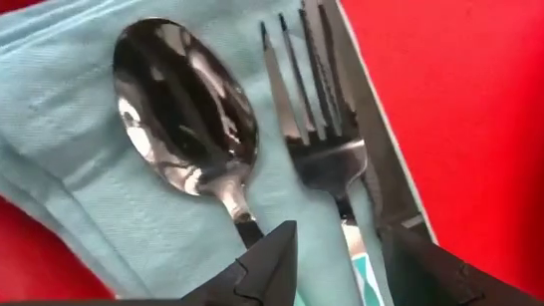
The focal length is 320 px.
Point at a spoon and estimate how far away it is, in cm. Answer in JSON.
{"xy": [182, 105], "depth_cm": 10.8}
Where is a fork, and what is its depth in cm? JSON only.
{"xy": [317, 130], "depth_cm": 12.7}
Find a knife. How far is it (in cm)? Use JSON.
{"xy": [378, 170], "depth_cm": 13.9}
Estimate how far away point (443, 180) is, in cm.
15.4
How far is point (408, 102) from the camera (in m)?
0.14
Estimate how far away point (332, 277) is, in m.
0.14
